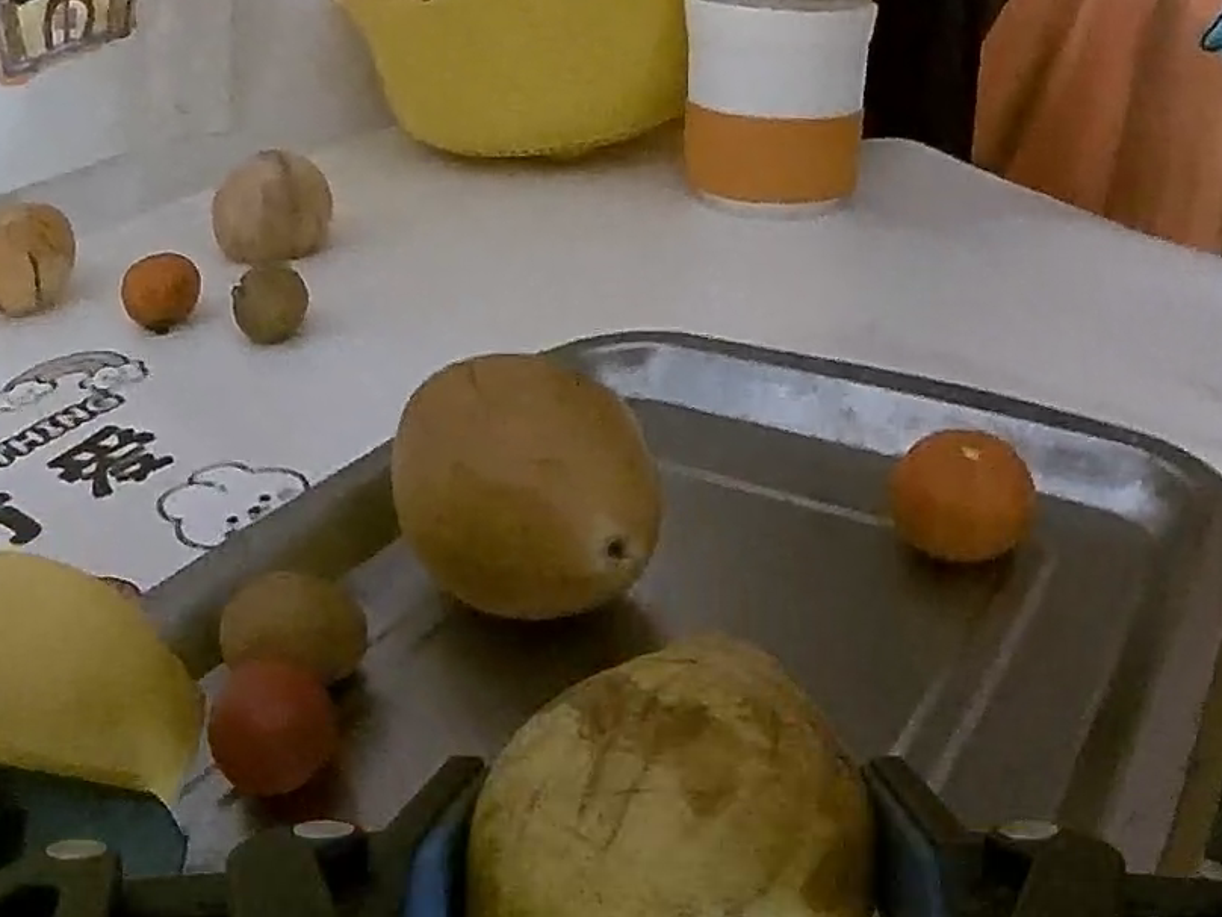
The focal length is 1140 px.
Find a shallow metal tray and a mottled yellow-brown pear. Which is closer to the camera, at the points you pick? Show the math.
Shallow metal tray: at (1059, 619), depth: about 23.8 cm
Mottled yellow-brown pear: at (673, 861), depth: about 10.5 cm
Compare the depths: 10.5 < 23.8
Answer: mottled yellow-brown pear
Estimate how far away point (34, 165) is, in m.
0.42
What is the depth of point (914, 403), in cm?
30.0
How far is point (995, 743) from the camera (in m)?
0.21
